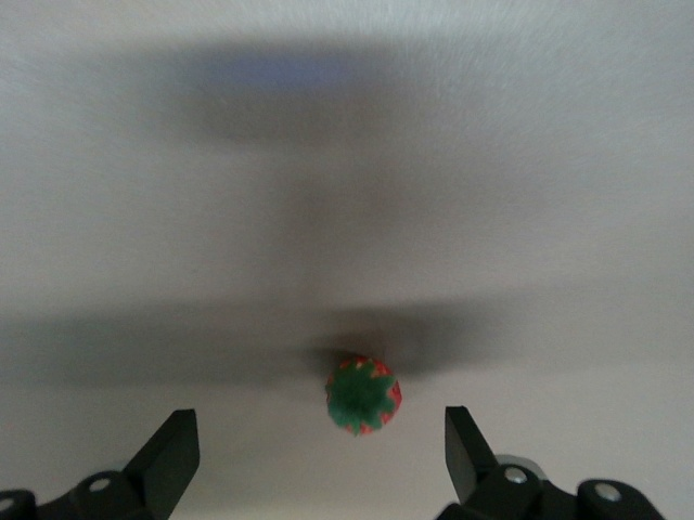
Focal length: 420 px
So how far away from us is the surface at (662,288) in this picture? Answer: ~16.4 cm.
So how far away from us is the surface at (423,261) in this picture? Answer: ~16.1 cm.
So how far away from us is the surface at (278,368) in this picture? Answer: ~18.5 cm.
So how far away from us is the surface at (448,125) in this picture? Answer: ~13.9 cm.
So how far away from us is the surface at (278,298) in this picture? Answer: ~16.9 cm.
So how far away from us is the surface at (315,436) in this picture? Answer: ~20.2 cm.
